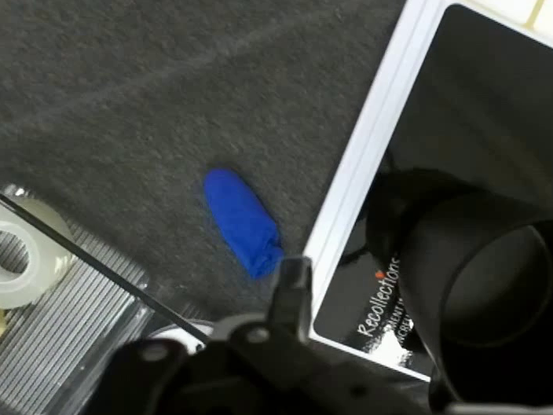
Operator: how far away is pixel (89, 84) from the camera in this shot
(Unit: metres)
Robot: Estimated at 0.317 m.
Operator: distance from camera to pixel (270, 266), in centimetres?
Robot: Maybe 32.1 cm.
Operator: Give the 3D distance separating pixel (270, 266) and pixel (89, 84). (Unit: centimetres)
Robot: That's roughly 13.3 cm.
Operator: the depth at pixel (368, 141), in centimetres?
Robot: It's roughly 30.2 cm from the lens.
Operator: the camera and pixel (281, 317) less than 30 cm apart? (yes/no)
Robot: yes
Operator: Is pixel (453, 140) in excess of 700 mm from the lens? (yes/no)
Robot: no
